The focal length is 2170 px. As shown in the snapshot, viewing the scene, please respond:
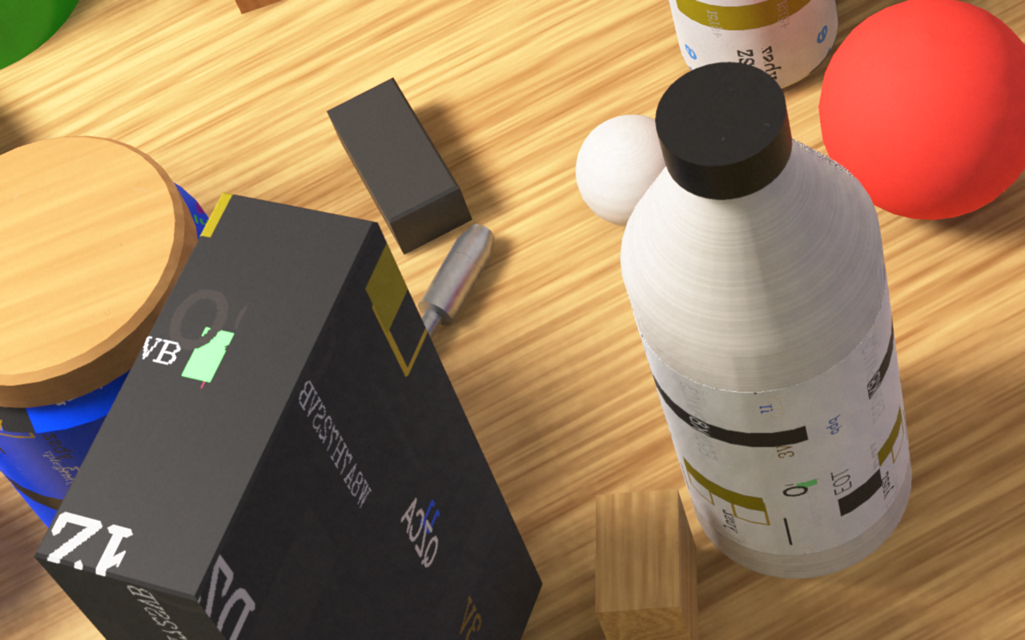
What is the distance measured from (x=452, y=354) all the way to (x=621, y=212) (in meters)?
0.070

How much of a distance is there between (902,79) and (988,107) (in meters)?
0.026

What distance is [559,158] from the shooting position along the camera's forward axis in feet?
2.356

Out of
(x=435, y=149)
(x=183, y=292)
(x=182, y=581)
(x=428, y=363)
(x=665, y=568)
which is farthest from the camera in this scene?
(x=435, y=149)

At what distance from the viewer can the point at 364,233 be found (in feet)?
1.579

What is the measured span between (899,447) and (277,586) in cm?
20.1

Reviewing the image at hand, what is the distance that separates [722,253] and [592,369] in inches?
6.61

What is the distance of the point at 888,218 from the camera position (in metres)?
0.677

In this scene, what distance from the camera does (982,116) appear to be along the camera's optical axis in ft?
2.044

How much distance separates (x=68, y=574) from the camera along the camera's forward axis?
17.96 inches

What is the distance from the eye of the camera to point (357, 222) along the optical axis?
19.03 inches

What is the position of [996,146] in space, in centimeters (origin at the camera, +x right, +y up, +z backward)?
(14.0, 5.0, -62.7)

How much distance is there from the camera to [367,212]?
2.372 ft

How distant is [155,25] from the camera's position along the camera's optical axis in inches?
31.20

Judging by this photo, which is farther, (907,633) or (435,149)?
(435,149)

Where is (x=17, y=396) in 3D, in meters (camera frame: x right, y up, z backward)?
(-0.126, -0.019, -0.551)

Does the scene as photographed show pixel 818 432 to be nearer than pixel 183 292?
No

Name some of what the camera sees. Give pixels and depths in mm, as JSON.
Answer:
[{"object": "bottle", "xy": [768, 330], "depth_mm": 515}, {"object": "plug", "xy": [456, 278], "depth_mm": 686}]
